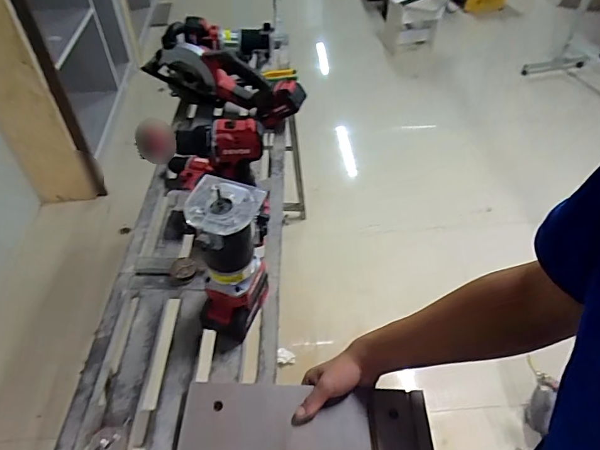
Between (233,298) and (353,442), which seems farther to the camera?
(233,298)

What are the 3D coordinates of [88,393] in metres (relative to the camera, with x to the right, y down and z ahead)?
(-0.307, 0.244, 0.620)

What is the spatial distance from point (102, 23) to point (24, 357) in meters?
1.469

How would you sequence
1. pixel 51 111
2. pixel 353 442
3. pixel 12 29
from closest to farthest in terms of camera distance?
pixel 353 442
pixel 12 29
pixel 51 111

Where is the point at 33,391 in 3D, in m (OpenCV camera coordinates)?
(-0.898, 0.558, 1.425)

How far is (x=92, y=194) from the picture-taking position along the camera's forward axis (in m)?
1.917

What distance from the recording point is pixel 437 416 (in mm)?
1454

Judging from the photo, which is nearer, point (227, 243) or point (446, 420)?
point (227, 243)

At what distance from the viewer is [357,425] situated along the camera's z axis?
0.585m

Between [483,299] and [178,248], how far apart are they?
1.771ft

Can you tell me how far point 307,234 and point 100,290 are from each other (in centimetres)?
86.0

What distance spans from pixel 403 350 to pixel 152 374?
36.3 centimetres

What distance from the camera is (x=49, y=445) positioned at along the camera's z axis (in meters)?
1.372

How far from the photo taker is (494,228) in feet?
6.338

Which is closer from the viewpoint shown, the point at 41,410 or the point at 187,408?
the point at 187,408

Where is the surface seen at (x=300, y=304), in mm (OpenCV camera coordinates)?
(1, 319, 1751)

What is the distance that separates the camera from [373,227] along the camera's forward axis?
1939mm

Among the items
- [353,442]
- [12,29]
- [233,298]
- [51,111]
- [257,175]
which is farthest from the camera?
[51,111]

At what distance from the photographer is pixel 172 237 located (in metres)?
0.821

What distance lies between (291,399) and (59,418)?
1204mm

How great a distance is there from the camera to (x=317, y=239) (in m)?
1.861

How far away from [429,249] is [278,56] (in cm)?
107.7

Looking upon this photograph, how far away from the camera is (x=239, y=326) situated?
682 mm
